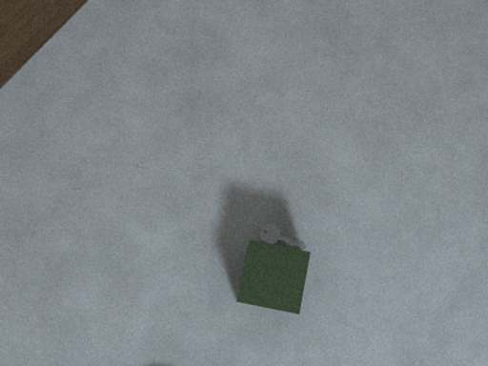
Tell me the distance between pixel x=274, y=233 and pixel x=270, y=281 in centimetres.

7.8

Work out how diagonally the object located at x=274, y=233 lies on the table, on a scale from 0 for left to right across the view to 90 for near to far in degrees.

22

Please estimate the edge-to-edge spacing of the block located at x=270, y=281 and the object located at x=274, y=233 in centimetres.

0.5

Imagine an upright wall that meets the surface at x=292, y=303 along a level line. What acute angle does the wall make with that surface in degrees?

90

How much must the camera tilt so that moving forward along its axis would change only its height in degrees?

10

